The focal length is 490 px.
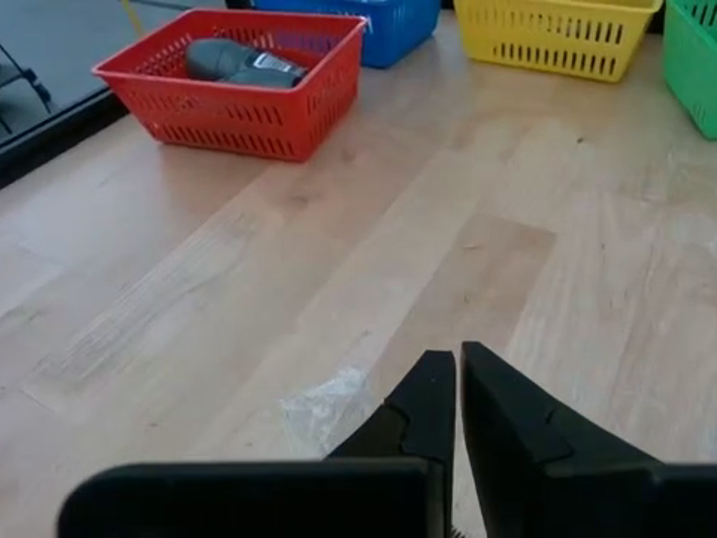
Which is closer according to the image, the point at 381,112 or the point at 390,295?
the point at 390,295

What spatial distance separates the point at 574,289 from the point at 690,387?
0.06 meters

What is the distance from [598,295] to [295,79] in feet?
0.74

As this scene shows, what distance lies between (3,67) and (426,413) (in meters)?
3.20

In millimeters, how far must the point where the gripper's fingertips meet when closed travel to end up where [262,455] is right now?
113

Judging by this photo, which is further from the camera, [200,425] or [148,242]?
[148,242]

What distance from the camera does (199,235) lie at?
28.9 cm

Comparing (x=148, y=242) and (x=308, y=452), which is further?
(x=148, y=242)

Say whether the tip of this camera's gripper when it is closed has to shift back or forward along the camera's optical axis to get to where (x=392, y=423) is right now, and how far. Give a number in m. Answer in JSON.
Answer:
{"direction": "back", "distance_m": 0.040}

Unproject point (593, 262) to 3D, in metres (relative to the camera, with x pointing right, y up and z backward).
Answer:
(0.118, 0.003, -0.231)

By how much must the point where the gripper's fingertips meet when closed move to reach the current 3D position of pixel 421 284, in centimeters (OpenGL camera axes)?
(1.1, 1.3, -13.0)

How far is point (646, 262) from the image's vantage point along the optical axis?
226mm

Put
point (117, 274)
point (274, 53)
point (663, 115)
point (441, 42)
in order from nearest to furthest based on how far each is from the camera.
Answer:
point (117, 274) → point (663, 115) → point (274, 53) → point (441, 42)

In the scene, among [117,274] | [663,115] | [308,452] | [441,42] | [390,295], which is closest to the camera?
[308,452]

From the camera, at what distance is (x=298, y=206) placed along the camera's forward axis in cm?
29.5

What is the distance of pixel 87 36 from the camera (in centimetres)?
284.1

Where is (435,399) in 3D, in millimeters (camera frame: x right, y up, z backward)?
(12, -21, -76)

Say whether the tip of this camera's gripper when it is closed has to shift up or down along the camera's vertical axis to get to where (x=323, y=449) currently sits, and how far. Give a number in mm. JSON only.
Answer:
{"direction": "down", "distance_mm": 49}

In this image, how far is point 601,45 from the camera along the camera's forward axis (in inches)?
13.05

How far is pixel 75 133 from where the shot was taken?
1.272 ft

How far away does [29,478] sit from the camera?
19.9 cm

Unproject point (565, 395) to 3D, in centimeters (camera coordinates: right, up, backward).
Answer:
(8.3, -5.1, -18.6)

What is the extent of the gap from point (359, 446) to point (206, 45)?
37.0cm

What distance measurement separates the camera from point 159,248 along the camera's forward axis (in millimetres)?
286

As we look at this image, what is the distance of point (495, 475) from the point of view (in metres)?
0.08

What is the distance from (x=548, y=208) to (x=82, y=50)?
3102 mm

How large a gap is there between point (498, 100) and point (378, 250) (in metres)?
0.17
